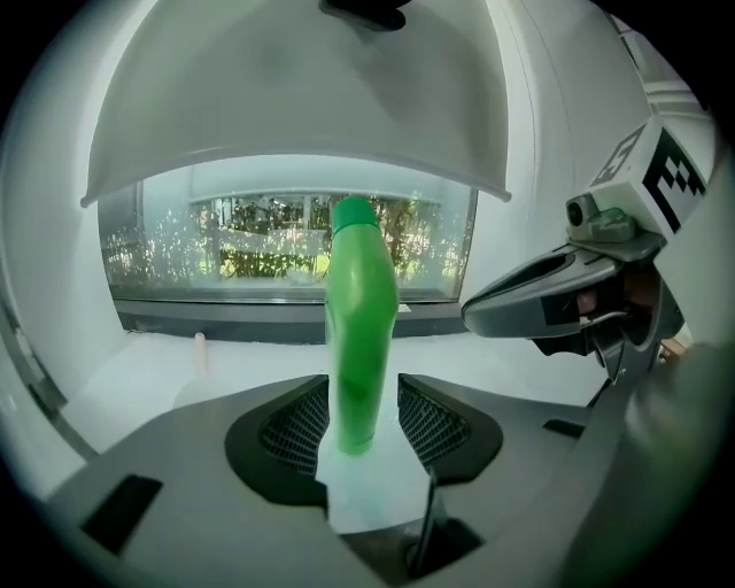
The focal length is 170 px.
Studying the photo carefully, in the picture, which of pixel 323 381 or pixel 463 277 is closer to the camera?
pixel 323 381

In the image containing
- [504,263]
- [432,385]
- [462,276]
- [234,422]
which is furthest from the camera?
[462,276]

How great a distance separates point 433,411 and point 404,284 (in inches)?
15.79

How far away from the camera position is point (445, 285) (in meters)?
0.464

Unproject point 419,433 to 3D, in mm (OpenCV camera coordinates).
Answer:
(26, 71, 72)

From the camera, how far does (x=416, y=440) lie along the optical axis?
0.075 meters

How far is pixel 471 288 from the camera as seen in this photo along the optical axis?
42.2 centimetres

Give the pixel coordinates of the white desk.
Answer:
[229, 373]

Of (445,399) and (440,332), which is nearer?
(445,399)

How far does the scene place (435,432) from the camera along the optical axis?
6.1cm

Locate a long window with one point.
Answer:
(229,248)

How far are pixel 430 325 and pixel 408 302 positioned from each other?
80 mm

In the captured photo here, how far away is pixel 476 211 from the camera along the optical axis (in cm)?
39.2

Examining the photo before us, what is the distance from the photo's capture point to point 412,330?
0.369m

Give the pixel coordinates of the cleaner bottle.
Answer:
[361, 334]

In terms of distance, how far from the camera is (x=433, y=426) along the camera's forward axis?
0.063 metres

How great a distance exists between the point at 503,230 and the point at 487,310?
374 millimetres

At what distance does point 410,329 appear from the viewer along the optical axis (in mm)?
367

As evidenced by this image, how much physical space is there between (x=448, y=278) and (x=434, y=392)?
44.3 centimetres

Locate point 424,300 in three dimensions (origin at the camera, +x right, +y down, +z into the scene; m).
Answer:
(0.147, 0.018, 0.436)
